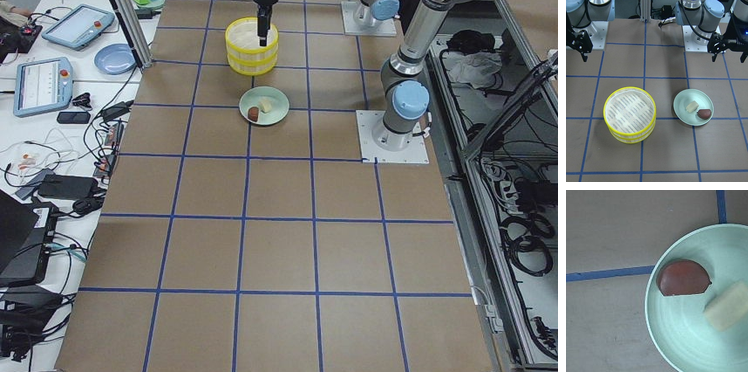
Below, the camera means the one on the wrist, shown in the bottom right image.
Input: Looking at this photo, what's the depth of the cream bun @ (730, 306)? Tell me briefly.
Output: About 18.7 inches from the camera.
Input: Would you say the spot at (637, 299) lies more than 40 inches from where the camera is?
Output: No
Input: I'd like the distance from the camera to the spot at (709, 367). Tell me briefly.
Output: Roughly 19.3 inches from the viewpoint.
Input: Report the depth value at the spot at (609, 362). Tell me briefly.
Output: The spot at (609, 362) sits about 20.3 inches away.
